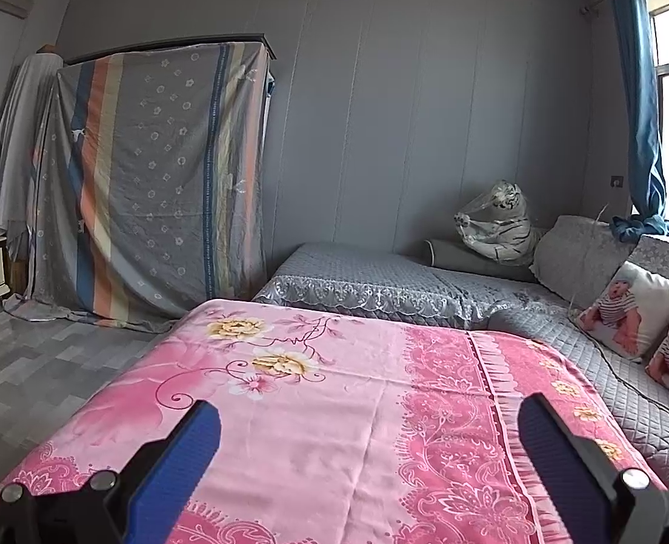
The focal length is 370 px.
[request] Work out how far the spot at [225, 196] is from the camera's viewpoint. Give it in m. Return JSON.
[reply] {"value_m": 1.891}
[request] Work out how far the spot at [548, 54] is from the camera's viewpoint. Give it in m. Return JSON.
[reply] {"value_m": 2.100}
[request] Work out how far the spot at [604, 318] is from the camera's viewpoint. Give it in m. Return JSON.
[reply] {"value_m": 1.166}
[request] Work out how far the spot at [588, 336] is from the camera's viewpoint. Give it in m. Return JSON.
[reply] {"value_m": 1.185}
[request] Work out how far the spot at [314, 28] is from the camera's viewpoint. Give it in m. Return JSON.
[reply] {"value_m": 2.151}
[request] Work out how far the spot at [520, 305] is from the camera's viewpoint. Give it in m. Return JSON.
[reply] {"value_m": 1.510}
